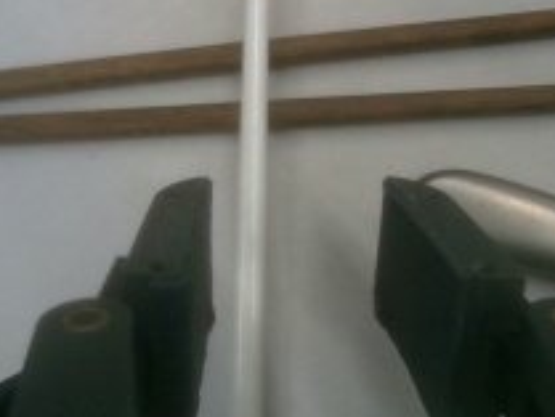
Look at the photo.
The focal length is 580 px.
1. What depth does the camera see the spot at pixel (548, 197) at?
12.5 centimetres
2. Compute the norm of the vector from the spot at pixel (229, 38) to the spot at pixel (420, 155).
5.6 centimetres
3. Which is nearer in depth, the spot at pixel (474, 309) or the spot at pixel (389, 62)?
the spot at pixel (474, 309)
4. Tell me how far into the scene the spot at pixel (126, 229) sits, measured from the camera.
14.1 centimetres
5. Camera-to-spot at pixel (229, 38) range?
14.7 centimetres
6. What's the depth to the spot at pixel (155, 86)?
14.6 centimetres
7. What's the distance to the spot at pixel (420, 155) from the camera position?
13.6 centimetres
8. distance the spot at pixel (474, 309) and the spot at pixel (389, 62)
8.4 centimetres
